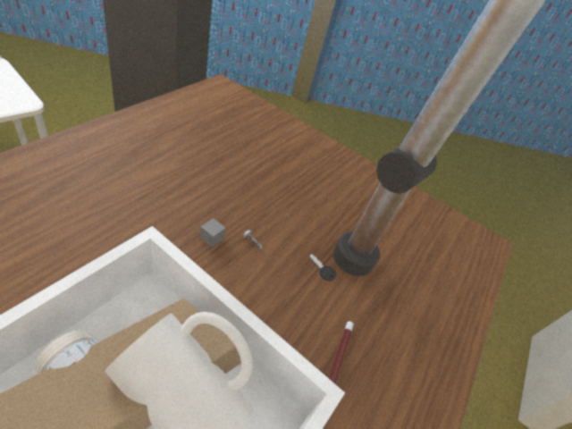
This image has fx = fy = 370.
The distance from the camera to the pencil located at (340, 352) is 0.49 meters.
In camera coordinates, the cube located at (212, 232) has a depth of 0.55 meters.
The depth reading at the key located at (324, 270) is 0.58 meters.
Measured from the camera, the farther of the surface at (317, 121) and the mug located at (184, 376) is the surface at (317, 121).
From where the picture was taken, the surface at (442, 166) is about 2.63 meters away.
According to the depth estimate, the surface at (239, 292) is 0.52 meters from the camera.
